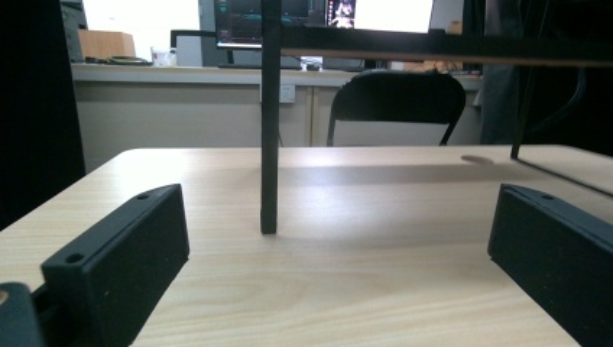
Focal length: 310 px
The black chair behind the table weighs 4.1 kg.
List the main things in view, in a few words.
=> Gripper fingers, table, black-framed rack, chair, counter, screens
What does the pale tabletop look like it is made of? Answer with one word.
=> Wood
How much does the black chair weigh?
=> The black chair weighs 4.1 kg.
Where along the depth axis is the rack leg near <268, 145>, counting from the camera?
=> It's about 0.202 m away.
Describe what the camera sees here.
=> Two dark gripper fingers reach in from the left and right over a pale tabletop, with a black-framed rack standing on it. Behind the table are a black chair and a long counter with lit screens and some clutter on it.
